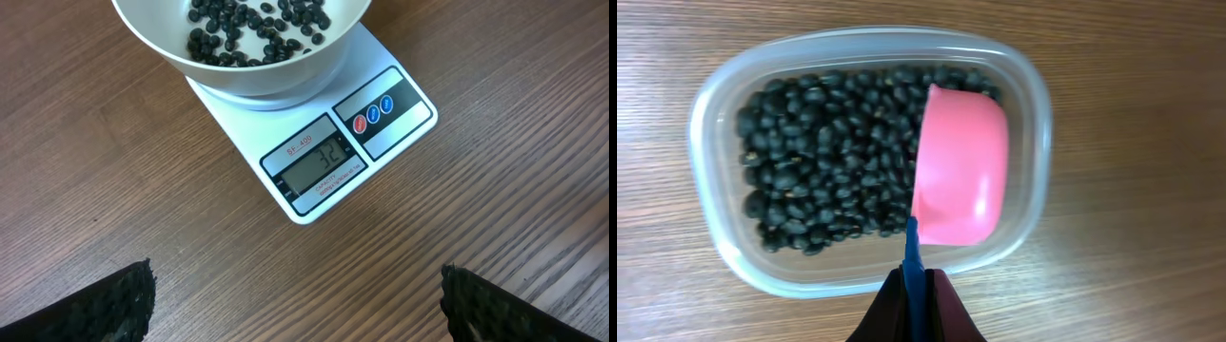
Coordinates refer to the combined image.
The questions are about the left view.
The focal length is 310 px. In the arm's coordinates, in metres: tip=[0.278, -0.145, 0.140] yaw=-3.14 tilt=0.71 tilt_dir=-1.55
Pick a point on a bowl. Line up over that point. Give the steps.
Bowl: at (249, 84)
Going straight down, the gripper lands at: (306, 264)
Gap right in the picture ≈ -0.034 m
Gap up in the picture ≈ 0.105 m
Picture right, in the arm's axes = (cos(yaw), sin(yaw)) = (cos(-3.14), sin(-3.14)) = (-1.000, -0.002)
Picture up, in the arm's axes = (-sin(yaw), cos(yaw)) = (0.002, -1.000)
Move = gap right × picture right + gap up × picture up = -0.034 × (-1.000, -0.002) + 0.105 × (0.002, -1.000) = (0.034, -0.105) m
Goal = tip + move = (0.278, -0.145) + (0.034, -0.105) = (0.312, -0.250) m
Distance to move = √(0.034² + (-0.105)²) = 0.110 m
Already lined up (within 0.02 m)? 0.110 ≥ 0.02, so no
